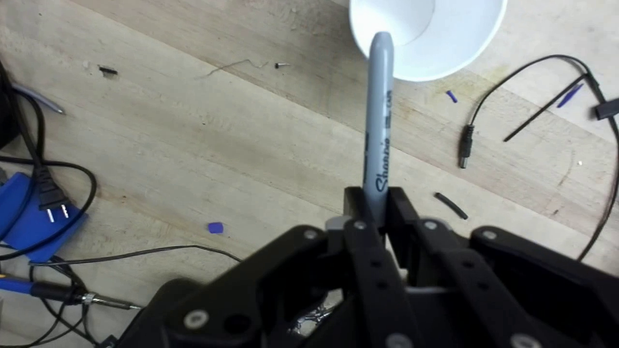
Less than 0.1 metres from the camera: is that where the slim grey plastic-looking marker pen at pixel (x=379, y=120) is? Not visible? Then just say not visible.
Answer: no
What's the z-distance of the surface at (x=229, y=82) from the camera?
Answer: 0.333 metres
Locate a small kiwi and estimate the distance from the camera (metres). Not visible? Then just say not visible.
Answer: not visible
How far away from the viewer does the surface at (x=384, y=180) sit?
Answer: 0.163 metres
